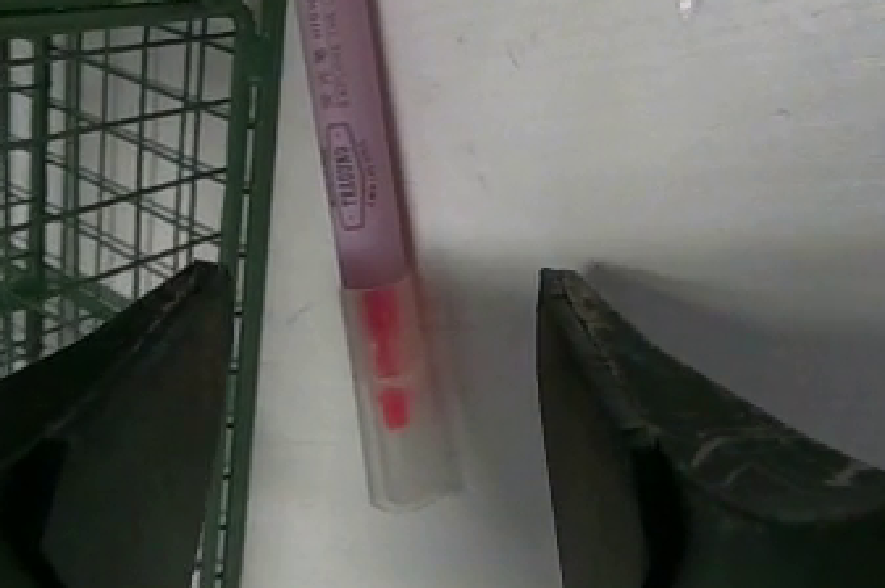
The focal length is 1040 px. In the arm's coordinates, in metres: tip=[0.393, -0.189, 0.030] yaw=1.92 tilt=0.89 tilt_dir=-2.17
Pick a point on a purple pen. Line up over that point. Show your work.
Purple pen: pixel (403, 429)
Spot straight below the gripper: (461, 258)
Error right in the image: about -0.009 m
Error up in the image: about -0.030 m
Image right, in the arm's axes = (cos(yaw), sin(yaw)) = (cos(1.92), sin(1.92)) = (-0.342, 0.940)
Image up, in the arm's axes = (-sin(yaw), cos(yaw)) = (-0.940, -0.342)
Move = error right * image right + error up * image up = -0.009 * (-0.342, 0.940) + (-0.030) * (-0.940, -0.342) = (0.031, 0.002) m
Goal = tip + move = (0.393, -0.189) + (0.031, 0.002) = (0.424, -0.187) m
Length of the move = sqrt(0.031^2 + 0.002^2) = 0.031 m
Lined up already (within 0.02 m)? 0.031 >= 0.02, so no
